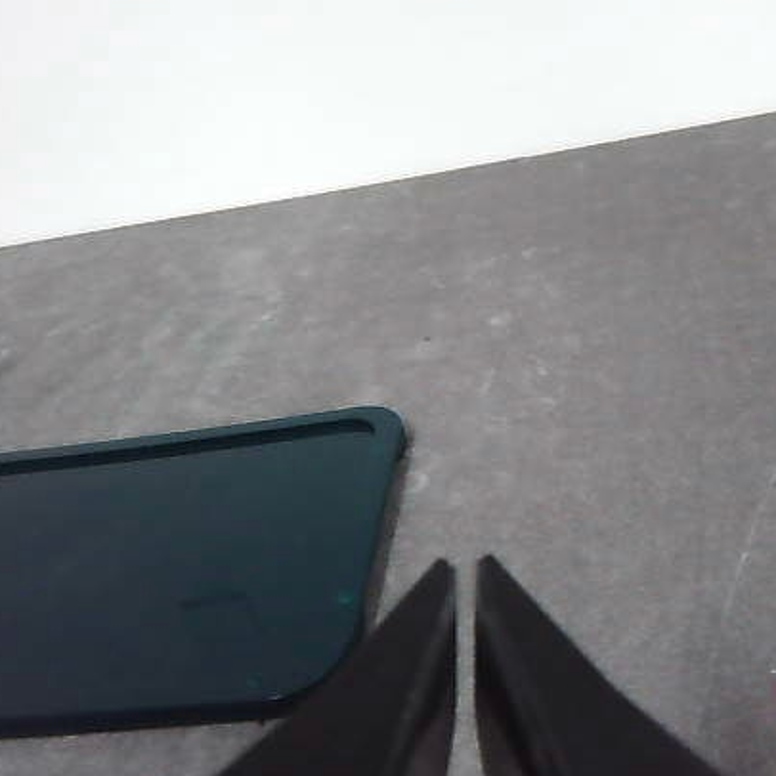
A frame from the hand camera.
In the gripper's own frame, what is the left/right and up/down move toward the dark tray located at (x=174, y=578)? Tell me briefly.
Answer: Move the gripper 11.0 centimetres left and 11.9 centimetres down.
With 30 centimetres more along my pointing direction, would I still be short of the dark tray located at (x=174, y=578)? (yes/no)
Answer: No
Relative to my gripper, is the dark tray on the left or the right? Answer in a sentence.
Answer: From the hand's current position, the dark tray is to the left.
